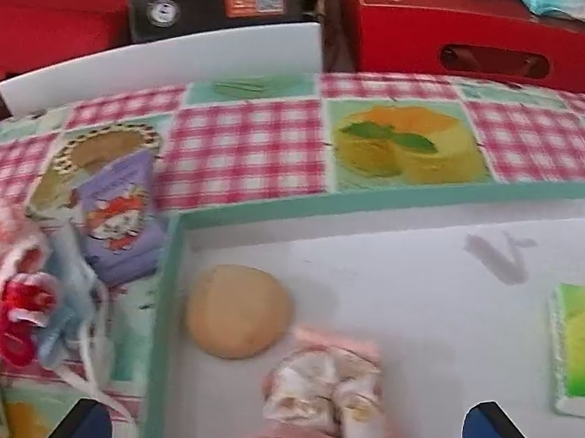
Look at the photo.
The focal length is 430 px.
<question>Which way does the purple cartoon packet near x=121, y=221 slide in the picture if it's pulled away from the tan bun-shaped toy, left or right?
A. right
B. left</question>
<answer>B. left</answer>
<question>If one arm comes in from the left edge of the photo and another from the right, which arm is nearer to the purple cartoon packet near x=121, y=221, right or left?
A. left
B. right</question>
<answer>A. left</answer>
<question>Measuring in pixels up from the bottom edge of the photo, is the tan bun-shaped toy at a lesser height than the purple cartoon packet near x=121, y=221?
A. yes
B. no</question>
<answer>A. yes</answer>
